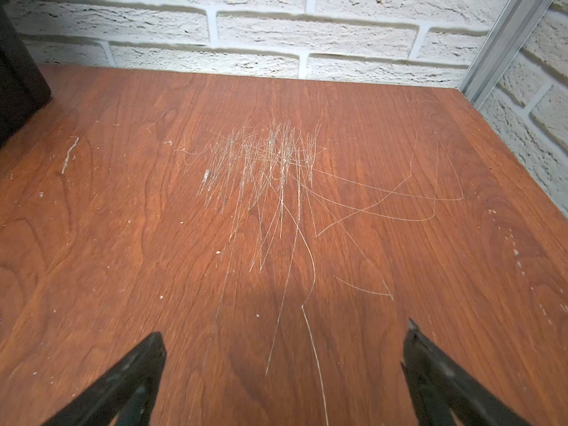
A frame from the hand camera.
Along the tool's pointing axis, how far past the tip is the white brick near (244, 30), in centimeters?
Something like 34.1 centimeters.
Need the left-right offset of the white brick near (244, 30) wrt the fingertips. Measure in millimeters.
68 millimeters left, roughly.
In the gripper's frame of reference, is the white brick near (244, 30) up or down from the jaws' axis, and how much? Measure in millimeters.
Shift 150 millimeters up.
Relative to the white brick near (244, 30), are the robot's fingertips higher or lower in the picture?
In the picture, the robot's fingertips appear lower than the white brick near (244, 30).
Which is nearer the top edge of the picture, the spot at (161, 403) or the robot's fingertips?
The robot's fingertips are closer to the top edge than the spot at (161, 403).
